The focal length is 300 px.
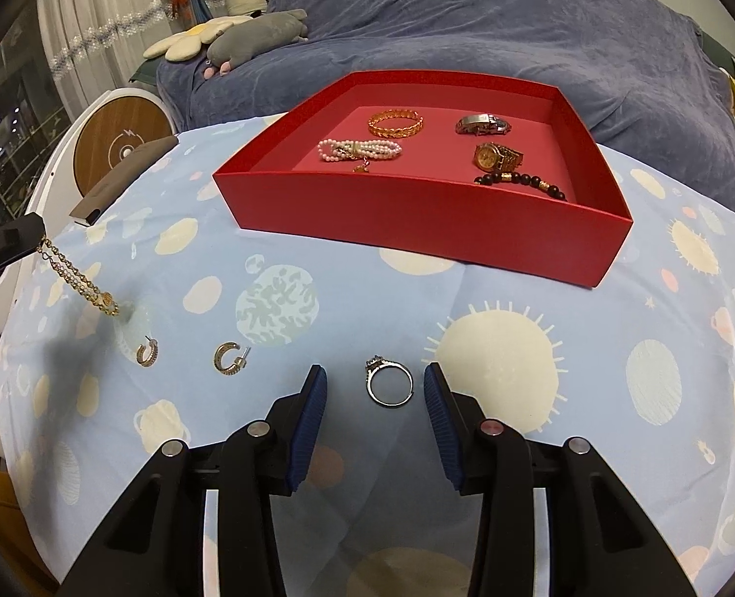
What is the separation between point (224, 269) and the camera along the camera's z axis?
18.2cm

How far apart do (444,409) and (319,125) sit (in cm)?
27.4

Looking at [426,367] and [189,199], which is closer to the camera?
[426,367]

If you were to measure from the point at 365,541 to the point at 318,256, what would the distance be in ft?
0.489

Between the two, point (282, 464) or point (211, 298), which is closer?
point (282, 464)

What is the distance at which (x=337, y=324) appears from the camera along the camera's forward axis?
14.7 cm

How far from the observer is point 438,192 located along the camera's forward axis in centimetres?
12.5

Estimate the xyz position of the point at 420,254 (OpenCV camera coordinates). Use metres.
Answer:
(0.030, -0.024, 0.165)

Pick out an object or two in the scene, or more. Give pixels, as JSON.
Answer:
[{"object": "gold chain", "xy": [80, 278]}]

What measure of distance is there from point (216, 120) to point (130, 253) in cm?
90.0

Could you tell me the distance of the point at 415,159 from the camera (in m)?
0.224

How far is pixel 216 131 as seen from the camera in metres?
0.363

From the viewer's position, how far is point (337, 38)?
0.768 metres

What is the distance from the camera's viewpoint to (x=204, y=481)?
0.064 meters

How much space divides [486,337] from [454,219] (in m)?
0.057

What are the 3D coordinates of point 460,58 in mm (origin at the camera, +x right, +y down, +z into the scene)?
(215, -566, 518)

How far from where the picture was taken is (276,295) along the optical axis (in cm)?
16.2

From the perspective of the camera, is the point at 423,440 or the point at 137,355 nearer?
the point at 423,440
